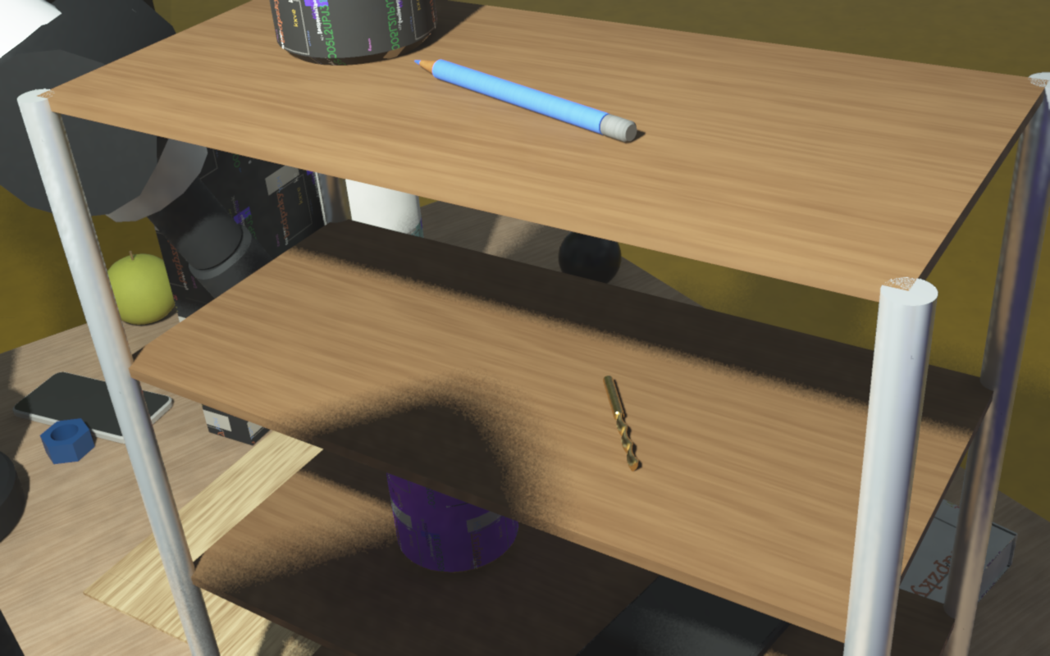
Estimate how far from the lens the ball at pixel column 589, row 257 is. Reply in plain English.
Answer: That's 1250 mm.
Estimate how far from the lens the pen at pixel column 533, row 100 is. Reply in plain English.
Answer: That's 506 mm.
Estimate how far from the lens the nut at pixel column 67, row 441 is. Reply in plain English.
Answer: That's 1095 mm.
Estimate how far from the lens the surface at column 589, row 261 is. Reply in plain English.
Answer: That's 1250 mm.
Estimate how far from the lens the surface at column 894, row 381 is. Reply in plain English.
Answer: That's 383 mm.
